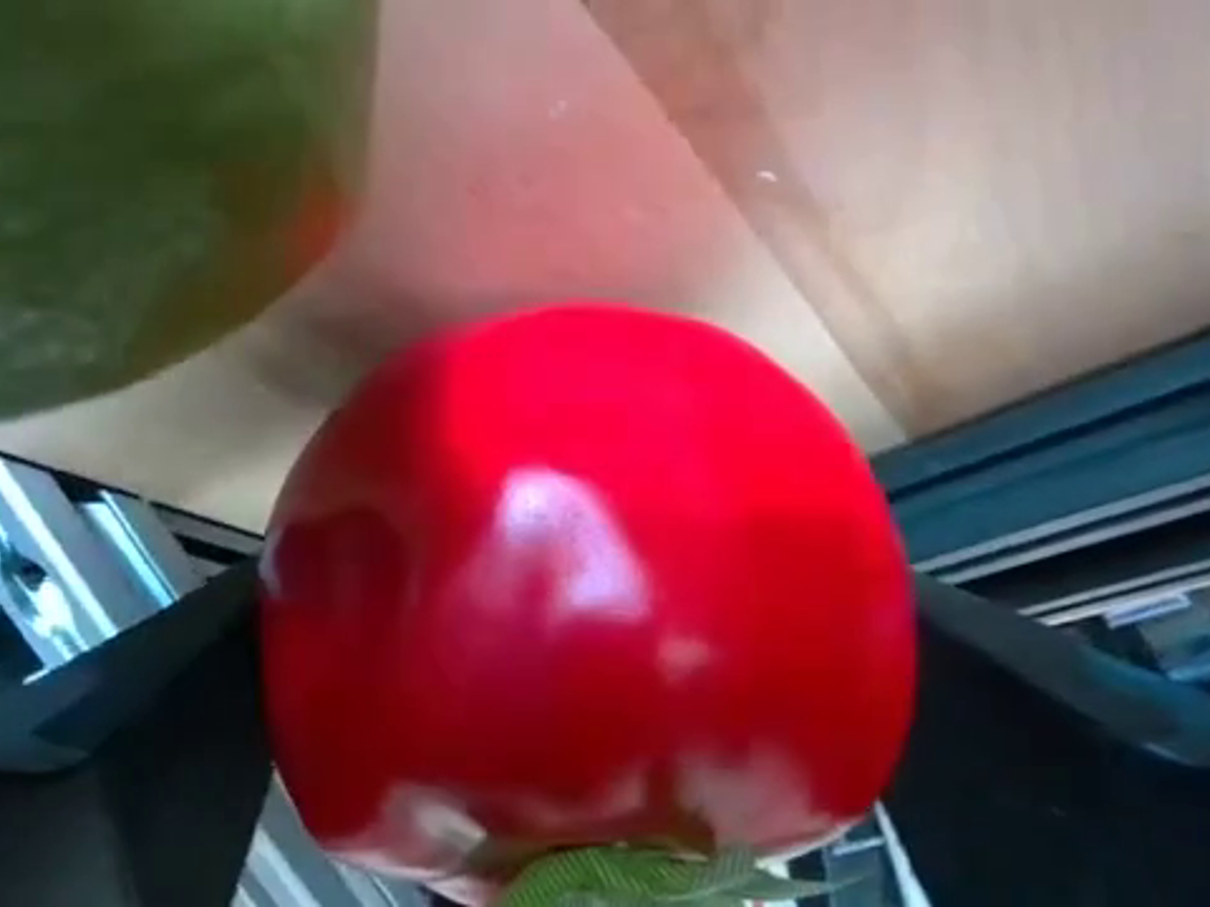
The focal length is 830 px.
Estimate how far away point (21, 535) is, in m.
0.117
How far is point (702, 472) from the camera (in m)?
0.071
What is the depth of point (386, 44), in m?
0.071
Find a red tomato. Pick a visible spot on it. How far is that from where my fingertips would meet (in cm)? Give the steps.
Where the fingertips would meet: pixel (582, 597), depth ≈ 10.9 cm
Red tomato: pixel (588, 618), depth ≈ 6.9 cm
Forward = object depth − fingertip depth = 6.9 − 10.9 = -4.0 cm
Right of the fingertips ≈ -0.3 cm
Down from the fingertips ≈ -0.5 cm
Total distance = √(forward² + right² + down²) = √((-4.0)² + (-0.3)² + (-0.5)²) = 4.0 cm
